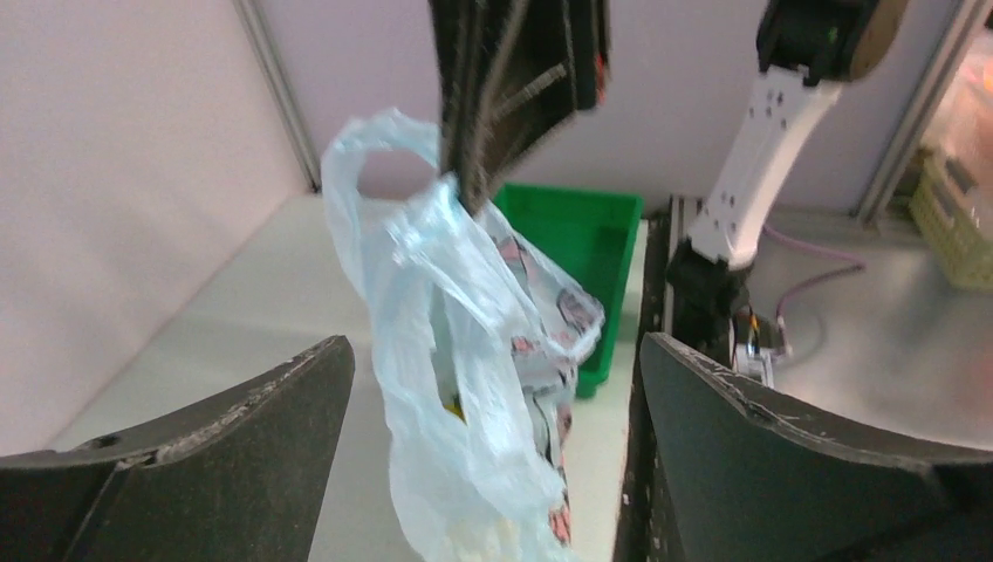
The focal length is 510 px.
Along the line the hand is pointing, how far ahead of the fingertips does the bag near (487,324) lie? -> 32 millimeters.
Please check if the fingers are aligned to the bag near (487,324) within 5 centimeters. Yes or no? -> Yes.
